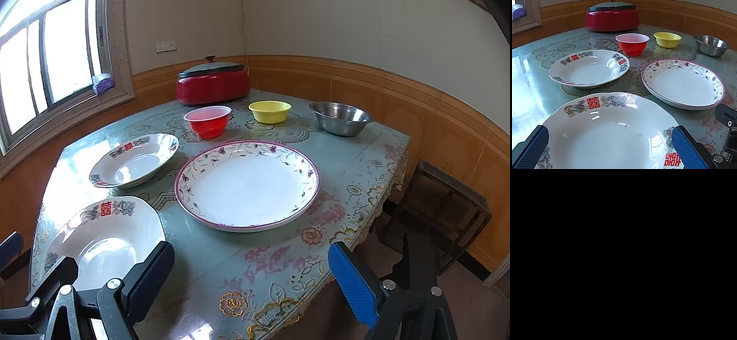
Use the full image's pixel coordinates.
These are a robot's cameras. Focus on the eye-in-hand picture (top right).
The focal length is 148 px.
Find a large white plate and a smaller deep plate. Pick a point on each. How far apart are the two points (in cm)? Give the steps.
Large white plate: pixel (608, 158), depth ≈ 19.5 cm
Smaller deep plate: pixel (589, 69), depth ≈ 40.7 cm
Offset in the image plane ≈ 15.7 cm
Depth offset = 40.7 - 19.5 = 21.2 cm
Distance = sqrt(offset in the image plane^2 + depth offset^2) = sqrt(15.7^2 + 21.2^2) = 26.4 cm
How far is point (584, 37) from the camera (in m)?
0.731
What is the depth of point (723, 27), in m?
1.019
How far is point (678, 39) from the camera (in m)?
0.520
